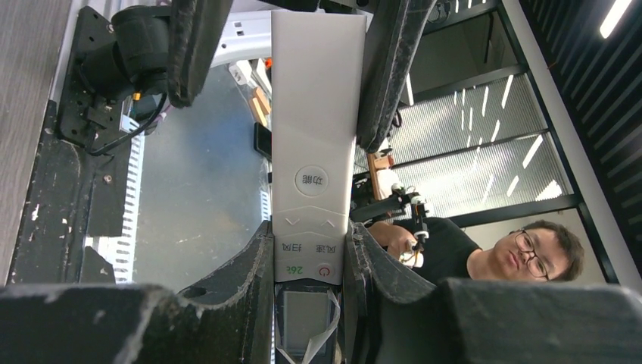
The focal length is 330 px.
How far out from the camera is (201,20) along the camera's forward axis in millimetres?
89

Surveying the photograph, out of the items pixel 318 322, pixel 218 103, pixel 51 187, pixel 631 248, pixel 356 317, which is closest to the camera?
pixel 356 317

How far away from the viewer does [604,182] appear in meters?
3.19

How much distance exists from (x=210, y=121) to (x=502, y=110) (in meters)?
4.02

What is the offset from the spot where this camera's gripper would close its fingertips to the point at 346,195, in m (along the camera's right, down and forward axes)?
(0.012, -0.014, -0.031)

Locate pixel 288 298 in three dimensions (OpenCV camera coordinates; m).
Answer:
(-0.014, 0.048, 0.135)

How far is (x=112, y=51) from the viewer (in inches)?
15.15

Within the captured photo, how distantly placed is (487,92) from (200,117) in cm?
412.1

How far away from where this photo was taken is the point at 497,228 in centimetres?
359.8

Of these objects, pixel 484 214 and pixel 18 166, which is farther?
pixel 484 214

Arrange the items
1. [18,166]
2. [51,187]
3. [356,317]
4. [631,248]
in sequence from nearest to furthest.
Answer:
[356,317] → [18,166] → [51,187] → [631,248]

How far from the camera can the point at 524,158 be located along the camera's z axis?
3625mm

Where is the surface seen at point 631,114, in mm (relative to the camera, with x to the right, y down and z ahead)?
(2642, -578, 2758)

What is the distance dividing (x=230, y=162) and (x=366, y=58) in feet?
2.04

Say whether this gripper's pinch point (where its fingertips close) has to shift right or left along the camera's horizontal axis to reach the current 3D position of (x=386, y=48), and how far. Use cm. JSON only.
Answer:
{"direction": "right", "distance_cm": 2.3}

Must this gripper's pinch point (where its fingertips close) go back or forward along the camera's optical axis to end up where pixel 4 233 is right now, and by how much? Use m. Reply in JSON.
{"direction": "forward", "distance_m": 0.153}

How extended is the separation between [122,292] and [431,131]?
4.37 metres

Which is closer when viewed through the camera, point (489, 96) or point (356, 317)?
point (356, 317)

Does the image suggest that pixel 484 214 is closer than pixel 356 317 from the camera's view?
No

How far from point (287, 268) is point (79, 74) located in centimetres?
42.4

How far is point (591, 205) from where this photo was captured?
125.67 inches

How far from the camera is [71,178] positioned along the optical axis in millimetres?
370

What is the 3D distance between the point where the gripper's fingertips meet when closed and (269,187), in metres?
0.71

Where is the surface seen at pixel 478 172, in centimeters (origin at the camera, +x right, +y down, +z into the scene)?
(182.9, -11.9, 379.0)

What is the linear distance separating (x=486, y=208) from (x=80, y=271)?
12.961 ft

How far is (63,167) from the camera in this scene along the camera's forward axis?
0.37 m

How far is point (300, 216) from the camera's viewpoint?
0.401ft
